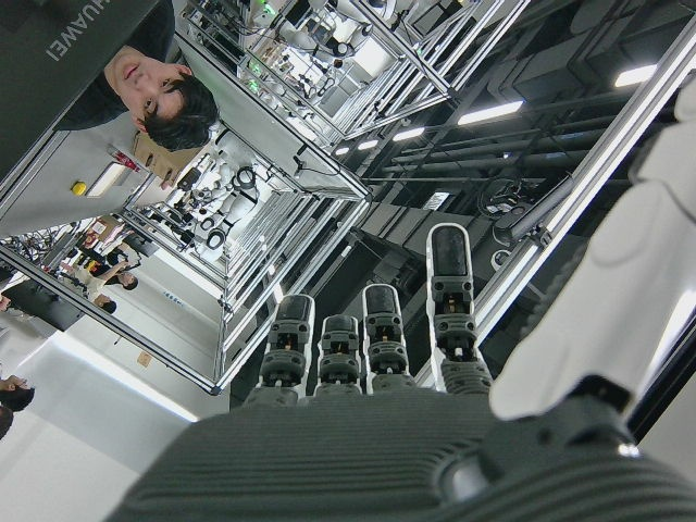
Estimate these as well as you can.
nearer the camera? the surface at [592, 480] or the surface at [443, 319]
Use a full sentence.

The nearer to the camera, of the surface at [592, 480] and the surface at [443, 319], is the surface at [592, 480].

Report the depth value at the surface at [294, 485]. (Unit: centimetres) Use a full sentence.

In this image, the depth of the surface at [294, 485] is roughly 8.3 centimetres.

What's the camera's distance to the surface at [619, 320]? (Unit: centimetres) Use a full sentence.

From the lens, the surface at [619, 320] is about 8.2 centimetres away.

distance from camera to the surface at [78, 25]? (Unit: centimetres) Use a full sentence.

The surface at [78, 25] appears at a camera distance of 64.6 centimetres.

